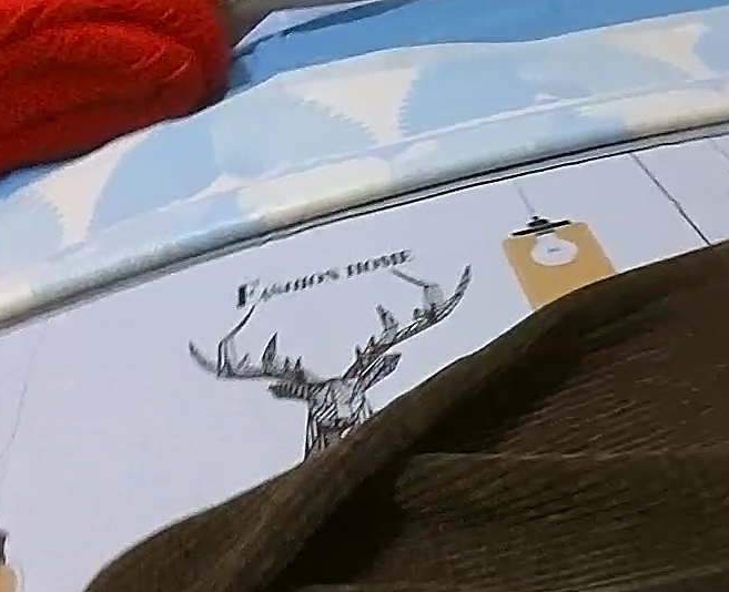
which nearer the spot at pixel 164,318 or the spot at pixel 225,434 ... spot at pixel 225,434
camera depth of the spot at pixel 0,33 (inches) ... 30.0
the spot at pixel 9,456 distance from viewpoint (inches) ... 19.7
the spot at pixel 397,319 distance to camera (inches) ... 19.9
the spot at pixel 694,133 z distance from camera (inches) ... 24.2
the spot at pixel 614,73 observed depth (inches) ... 28.9
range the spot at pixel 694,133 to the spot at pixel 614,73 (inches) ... 5.7
